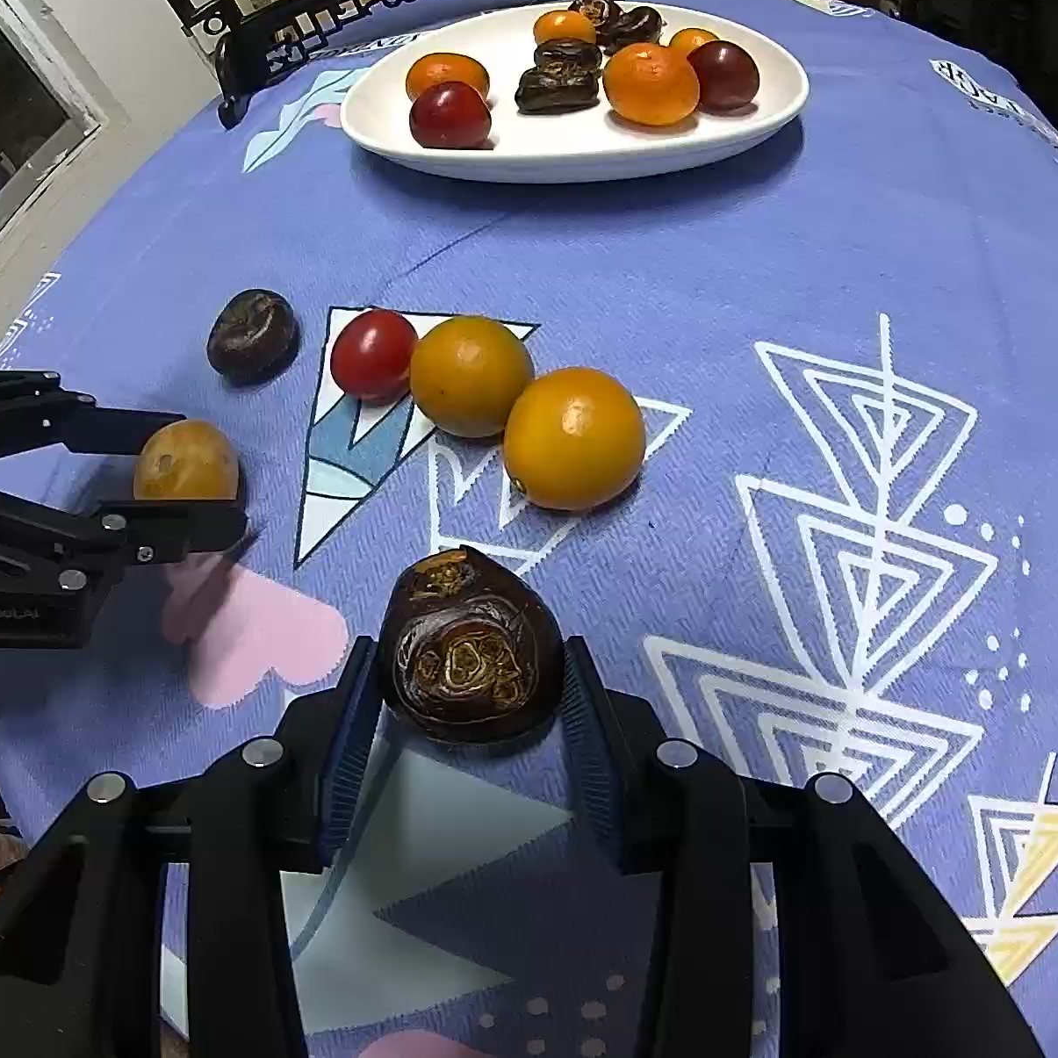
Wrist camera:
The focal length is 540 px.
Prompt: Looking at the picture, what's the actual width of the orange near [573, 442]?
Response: 0.04m

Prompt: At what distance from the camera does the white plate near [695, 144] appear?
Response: 0.15m

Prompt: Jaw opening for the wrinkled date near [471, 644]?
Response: 0.04m

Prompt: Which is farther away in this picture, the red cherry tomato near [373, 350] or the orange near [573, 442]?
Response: the red cherry tomato

